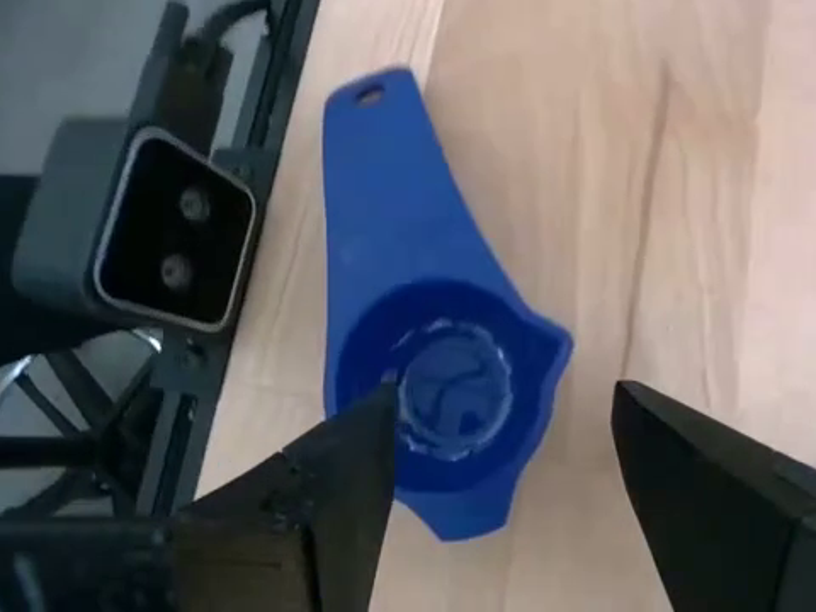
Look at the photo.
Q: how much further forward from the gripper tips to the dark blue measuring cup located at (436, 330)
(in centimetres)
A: 3.7
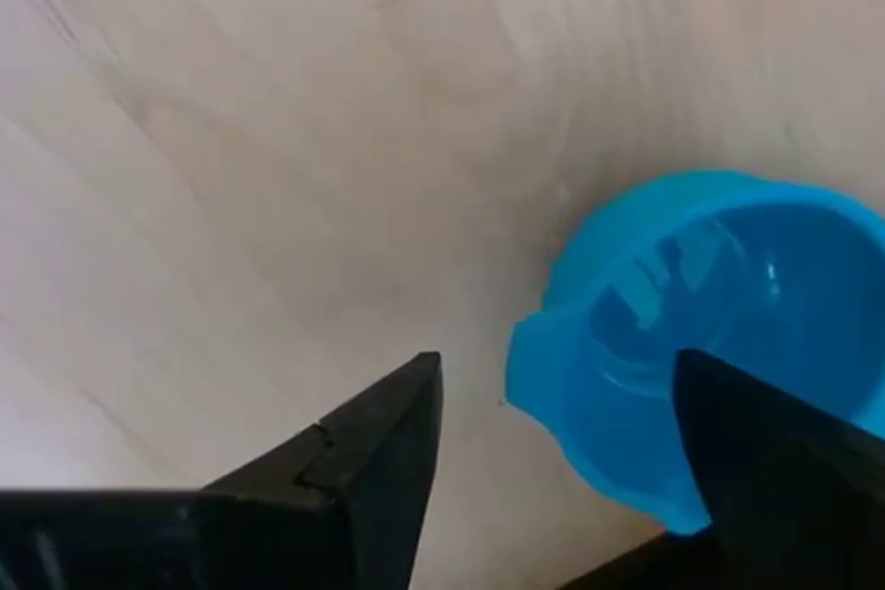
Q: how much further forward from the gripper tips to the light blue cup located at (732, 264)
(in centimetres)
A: 2.0
